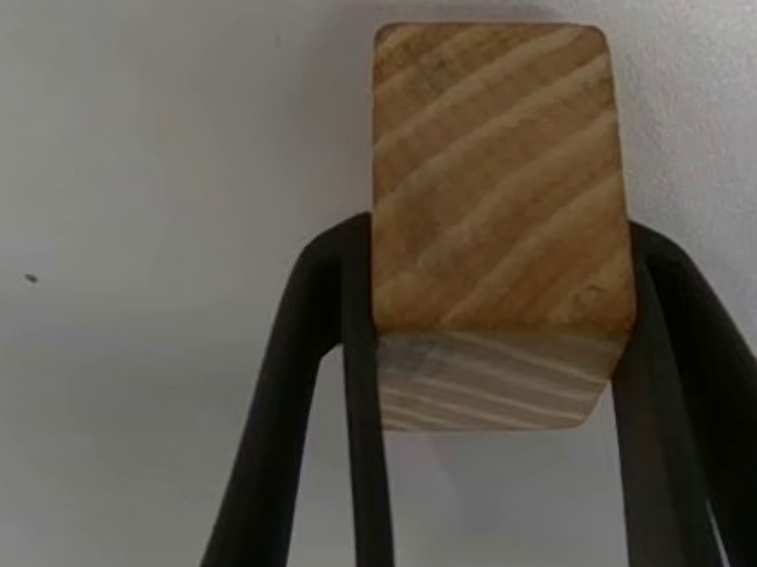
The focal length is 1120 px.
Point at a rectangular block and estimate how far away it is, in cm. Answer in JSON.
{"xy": [506, 307], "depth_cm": 10.1}
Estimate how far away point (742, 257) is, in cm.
13.9
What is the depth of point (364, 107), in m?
0.130
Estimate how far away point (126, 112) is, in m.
0.128
